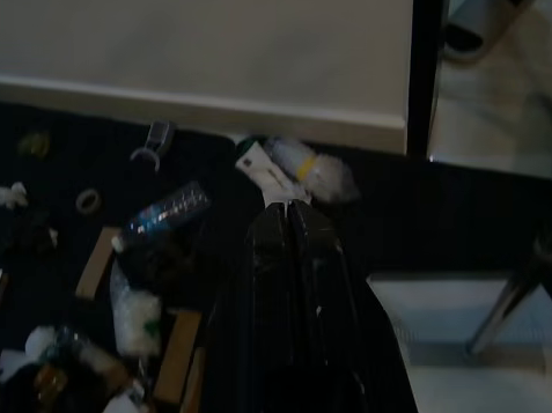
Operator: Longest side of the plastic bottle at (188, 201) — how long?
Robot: It's 17.5 cm long.
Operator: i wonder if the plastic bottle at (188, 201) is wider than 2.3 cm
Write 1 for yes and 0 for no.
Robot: 1
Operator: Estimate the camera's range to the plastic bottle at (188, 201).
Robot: Somewhere near 79.6 cm.
